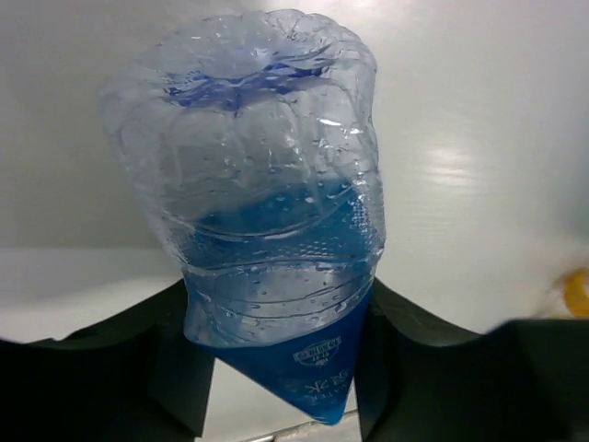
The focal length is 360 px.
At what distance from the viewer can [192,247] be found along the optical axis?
82 millimetres

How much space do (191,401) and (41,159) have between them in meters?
0.084

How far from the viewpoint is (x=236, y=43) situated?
3.91 inches

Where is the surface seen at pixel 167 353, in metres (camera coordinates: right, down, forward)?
(-0.031, 0.032, 0.087)

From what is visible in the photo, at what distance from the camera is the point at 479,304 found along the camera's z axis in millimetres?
315

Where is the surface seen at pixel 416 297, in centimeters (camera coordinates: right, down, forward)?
(8.6, 5.6, 26.2)

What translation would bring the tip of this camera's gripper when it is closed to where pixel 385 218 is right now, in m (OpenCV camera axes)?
(0.052, -0.020, 0.038)

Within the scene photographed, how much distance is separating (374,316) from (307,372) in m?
0.024

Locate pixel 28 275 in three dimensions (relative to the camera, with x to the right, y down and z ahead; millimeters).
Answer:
(-100, 20, 132)

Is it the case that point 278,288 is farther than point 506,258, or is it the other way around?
point 506,258

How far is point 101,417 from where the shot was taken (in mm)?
62

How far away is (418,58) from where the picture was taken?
131 millimetres

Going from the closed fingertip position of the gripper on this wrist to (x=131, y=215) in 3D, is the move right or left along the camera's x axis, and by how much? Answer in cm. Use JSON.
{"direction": "left", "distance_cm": 5.4}

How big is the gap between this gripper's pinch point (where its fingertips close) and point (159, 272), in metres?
0.053

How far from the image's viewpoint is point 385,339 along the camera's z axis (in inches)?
3.08

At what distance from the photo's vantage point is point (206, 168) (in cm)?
7.7

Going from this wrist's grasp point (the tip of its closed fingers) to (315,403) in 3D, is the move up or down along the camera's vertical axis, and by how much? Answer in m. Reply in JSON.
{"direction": "down", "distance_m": 0.033}

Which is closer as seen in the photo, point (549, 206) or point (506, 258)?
point (549, 206)

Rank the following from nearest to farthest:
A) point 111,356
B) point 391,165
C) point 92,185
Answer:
point 111,356
point 92,185
point 391,165

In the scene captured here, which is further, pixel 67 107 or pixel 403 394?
pixel 67 107

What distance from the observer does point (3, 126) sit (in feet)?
0.321

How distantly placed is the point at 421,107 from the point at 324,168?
88 millimetres

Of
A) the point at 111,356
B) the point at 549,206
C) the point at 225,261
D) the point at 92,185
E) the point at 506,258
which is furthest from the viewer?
the point at 506,258

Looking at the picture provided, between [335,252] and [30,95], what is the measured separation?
3.57 inches

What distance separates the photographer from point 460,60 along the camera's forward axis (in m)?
0.138

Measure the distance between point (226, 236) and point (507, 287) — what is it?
0.313m

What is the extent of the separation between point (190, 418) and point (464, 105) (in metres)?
0.157
